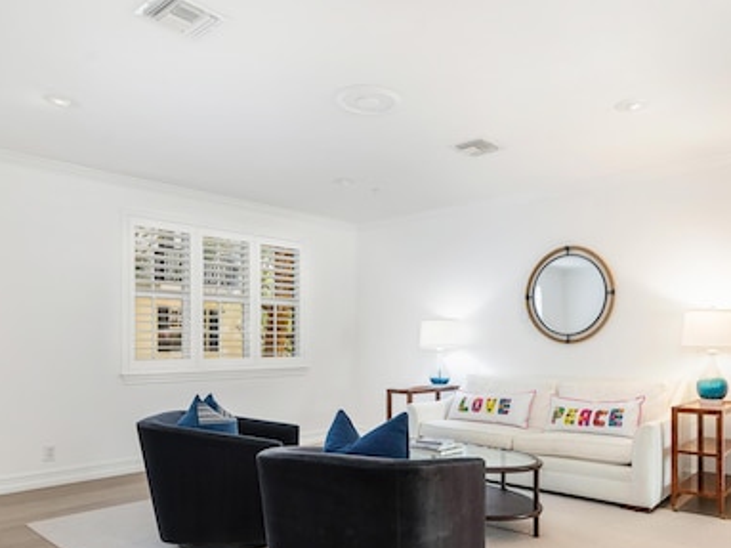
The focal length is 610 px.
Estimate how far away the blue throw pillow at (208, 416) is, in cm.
342.0
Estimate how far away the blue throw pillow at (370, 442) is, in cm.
239.8
